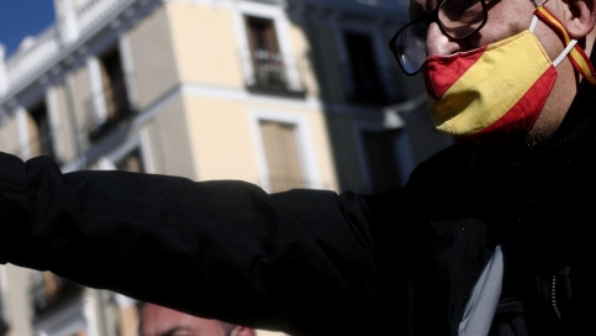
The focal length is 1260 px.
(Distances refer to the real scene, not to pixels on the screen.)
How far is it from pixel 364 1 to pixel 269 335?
26.7ft

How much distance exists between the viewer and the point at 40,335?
24.8 m

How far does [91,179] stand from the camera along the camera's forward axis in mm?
2774

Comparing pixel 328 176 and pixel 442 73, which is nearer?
pixel 442 73

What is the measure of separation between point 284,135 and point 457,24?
69.4ft

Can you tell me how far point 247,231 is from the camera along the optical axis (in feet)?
9.51

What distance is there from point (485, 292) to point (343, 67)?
22.8m

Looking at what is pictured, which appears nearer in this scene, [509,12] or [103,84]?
[509,12]

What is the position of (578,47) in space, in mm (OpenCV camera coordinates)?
(620, -266, 2771)

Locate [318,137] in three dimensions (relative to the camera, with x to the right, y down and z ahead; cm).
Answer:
(41, -58, 2429)

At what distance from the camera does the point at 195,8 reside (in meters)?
23.6

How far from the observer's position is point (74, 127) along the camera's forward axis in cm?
2517

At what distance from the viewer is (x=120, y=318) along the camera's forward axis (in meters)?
23.0

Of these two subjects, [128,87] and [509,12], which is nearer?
[509,12]

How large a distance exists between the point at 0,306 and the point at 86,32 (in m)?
5.91

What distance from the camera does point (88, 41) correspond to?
24937 millimetres

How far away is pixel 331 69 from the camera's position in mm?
25164

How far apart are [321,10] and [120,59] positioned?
4161 millimetres

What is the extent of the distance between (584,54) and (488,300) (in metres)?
0.60

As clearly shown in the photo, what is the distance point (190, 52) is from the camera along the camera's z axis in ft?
76.1

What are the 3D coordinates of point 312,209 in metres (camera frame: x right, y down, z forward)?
(0.04, 0.10, 3.01)
